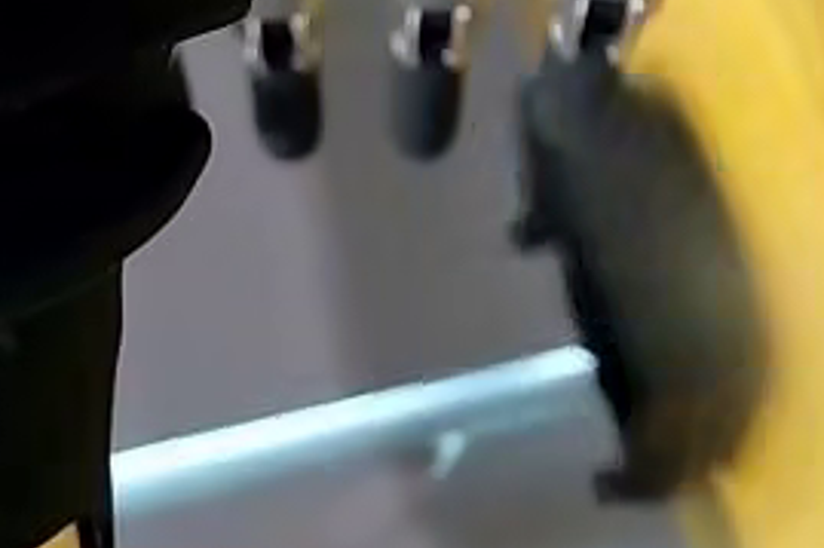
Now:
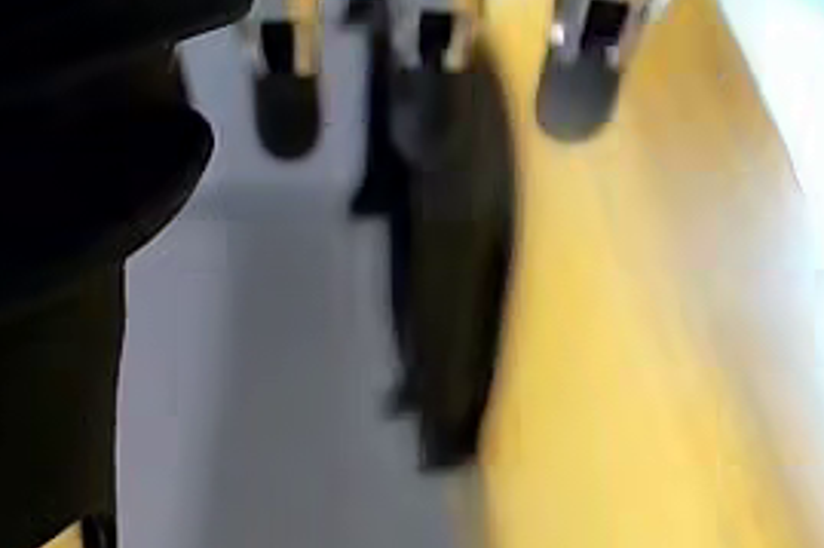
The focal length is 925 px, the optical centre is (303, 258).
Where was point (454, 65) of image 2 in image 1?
on the gripper
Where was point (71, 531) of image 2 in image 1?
on the gripper
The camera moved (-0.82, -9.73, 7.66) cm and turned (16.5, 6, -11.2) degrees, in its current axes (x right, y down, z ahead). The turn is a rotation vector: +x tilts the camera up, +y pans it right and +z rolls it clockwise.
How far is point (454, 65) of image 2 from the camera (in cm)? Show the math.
Same point in image 1: it moves with the camera, so can't triangulate
Depth by eye ≈ 18.0 cm
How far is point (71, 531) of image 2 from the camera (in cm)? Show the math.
Same point in image 1: it moves with the camera, so can't triangulate
Depth by eye ≈ 8.7 cm
